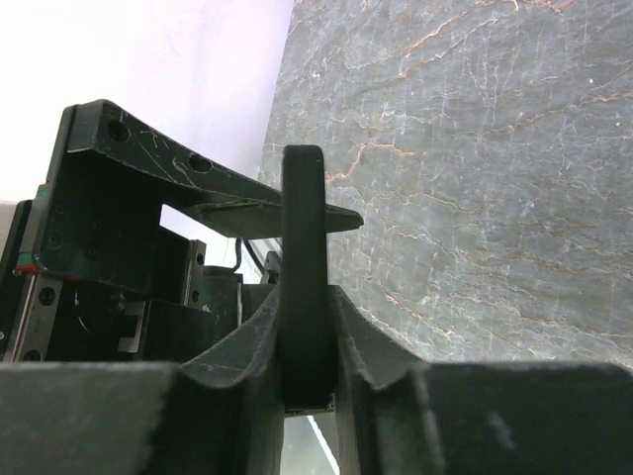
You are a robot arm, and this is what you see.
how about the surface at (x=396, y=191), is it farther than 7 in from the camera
Yes.
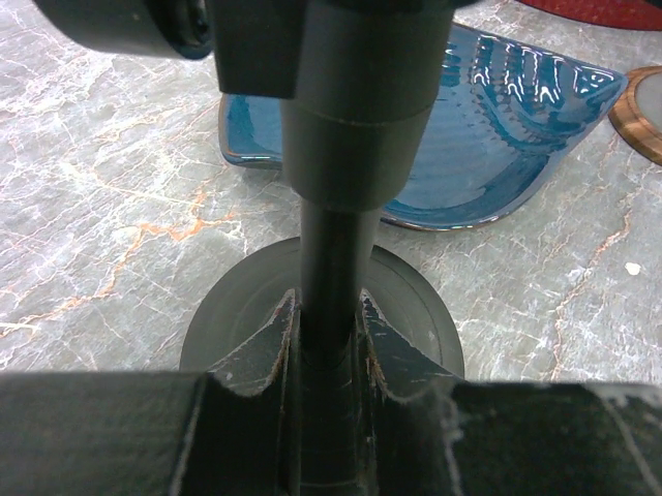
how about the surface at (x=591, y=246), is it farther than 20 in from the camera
No.
